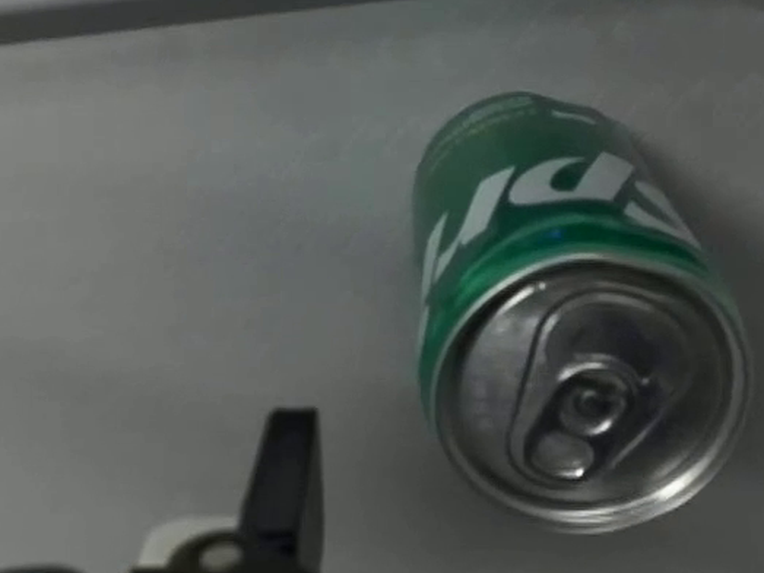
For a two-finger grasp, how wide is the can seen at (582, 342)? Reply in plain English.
2.0 inches, roughly.
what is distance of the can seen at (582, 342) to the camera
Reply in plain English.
About 6.9 inches from the camera.
